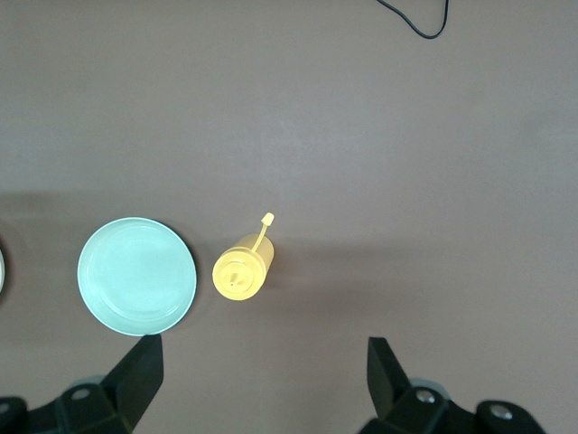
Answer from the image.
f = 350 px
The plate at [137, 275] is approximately eight inches in width.
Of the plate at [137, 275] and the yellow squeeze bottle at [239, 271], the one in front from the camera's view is the yellow squeeze bottle.
